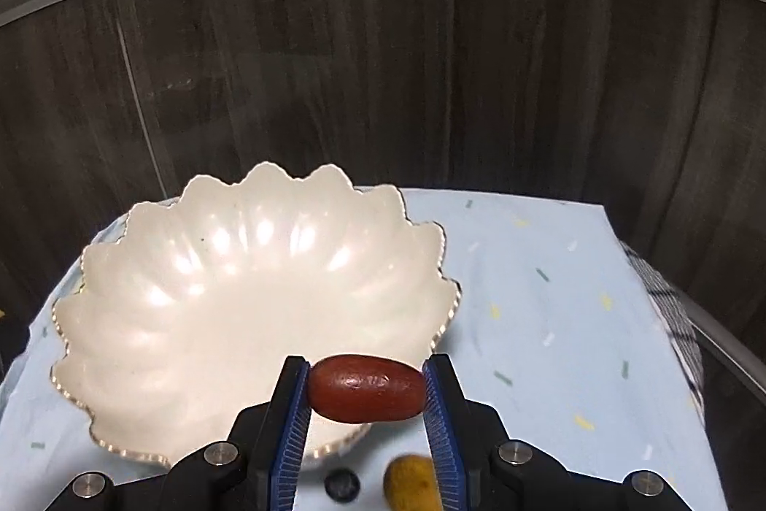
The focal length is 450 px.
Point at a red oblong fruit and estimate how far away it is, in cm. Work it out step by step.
Position in the image: (349, 387)
Endpoints: (366, 355), (366, 422)
Size in pixels = 422 - 355 = 67 px
Physical size ≈ 1.7 cm
Depth = focal length · physical size / size in pixels = 450 · 1.7 / 67 = 11.4 cm
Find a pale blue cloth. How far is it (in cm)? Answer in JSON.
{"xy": [559, 339], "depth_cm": 30.9}
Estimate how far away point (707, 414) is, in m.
0.379
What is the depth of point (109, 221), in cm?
51.8
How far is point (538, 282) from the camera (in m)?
0.357
